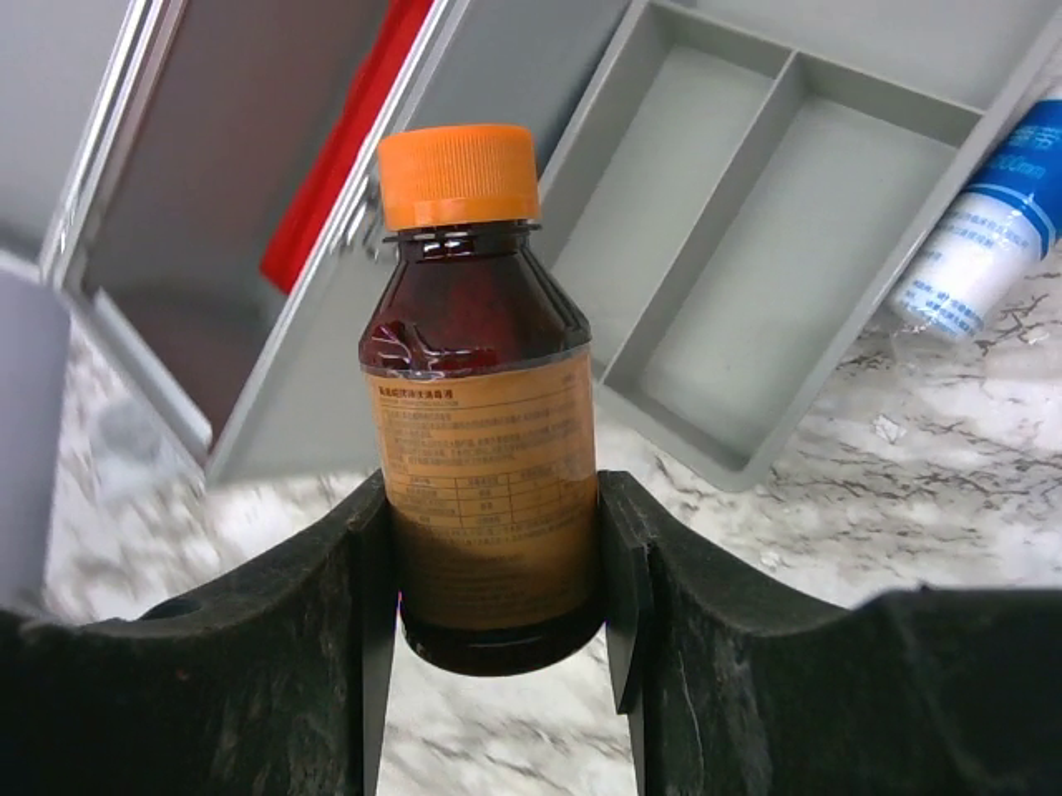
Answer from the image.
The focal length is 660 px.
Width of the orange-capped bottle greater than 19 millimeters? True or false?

true

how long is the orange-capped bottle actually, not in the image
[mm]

95 millimeters, roughly.

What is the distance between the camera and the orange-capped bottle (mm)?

110 millimeters or so.

